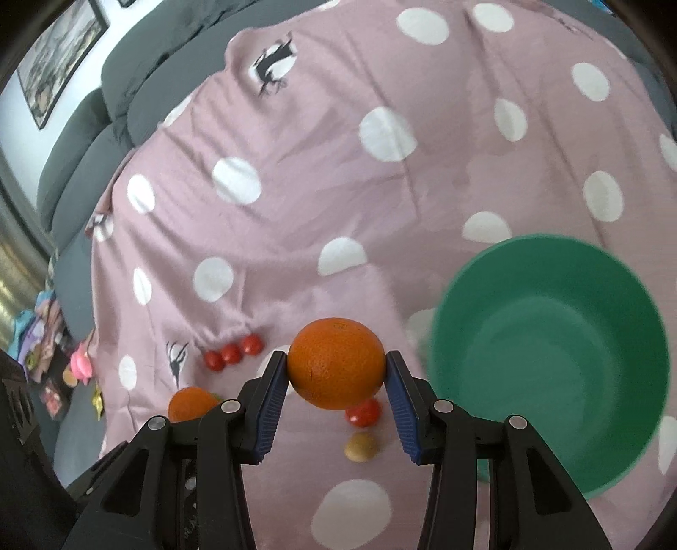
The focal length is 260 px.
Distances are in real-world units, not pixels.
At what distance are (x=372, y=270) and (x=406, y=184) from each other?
12.2 centimetres

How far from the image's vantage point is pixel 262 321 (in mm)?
325

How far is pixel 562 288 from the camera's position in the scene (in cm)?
18.0

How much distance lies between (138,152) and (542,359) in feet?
1.972

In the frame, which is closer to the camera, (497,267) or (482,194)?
(497,267)

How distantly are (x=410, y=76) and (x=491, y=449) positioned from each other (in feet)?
1.118

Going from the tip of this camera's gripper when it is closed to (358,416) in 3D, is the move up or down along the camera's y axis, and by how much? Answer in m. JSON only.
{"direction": "down", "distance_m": 0.068}

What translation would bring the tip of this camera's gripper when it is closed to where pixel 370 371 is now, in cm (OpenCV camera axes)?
(1.2, -0.3, -2.7)

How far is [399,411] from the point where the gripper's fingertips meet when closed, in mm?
47

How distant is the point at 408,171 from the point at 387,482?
1.083ft

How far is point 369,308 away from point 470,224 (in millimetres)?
182

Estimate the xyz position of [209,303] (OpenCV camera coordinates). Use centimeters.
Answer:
(-18.7, 2.1, 35.1)

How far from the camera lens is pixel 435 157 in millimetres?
283

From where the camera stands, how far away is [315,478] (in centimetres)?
19.1

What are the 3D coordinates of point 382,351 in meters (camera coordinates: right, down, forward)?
(0.020, 0.027, 0.112)

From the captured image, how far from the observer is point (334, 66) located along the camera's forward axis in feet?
0.723

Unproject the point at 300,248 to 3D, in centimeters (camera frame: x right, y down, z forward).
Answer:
(-5.1, -5.8, 36.2)

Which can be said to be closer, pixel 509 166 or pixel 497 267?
pixel 497 267

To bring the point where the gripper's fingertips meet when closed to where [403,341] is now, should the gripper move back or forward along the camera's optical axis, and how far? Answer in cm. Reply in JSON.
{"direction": "forward", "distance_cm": 9.0}

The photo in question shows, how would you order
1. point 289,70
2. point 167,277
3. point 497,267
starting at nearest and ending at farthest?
point 497,267
point 289,70
point 167,277

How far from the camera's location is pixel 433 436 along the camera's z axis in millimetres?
67

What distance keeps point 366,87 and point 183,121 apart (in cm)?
25.2

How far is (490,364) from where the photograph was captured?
0.197m

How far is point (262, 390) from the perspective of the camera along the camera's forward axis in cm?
8.6

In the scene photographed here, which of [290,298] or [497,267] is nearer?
[497,267]

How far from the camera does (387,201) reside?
31.7cm

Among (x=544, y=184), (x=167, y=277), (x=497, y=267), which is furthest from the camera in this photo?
(x=167, y=277)
